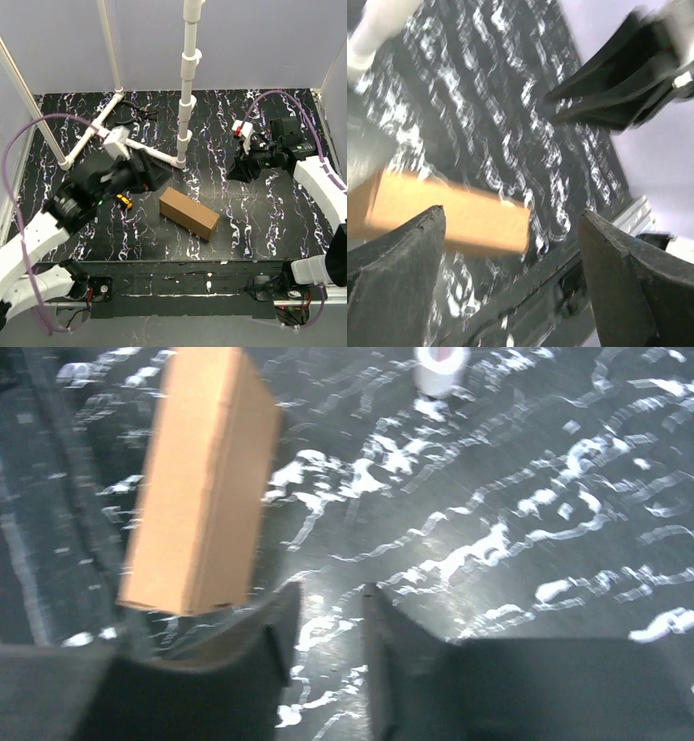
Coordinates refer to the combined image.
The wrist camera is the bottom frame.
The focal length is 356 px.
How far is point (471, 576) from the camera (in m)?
0.29
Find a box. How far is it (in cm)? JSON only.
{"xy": [197, 487], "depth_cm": 22.5}
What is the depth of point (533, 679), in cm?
3.1
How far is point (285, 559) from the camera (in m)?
0.31
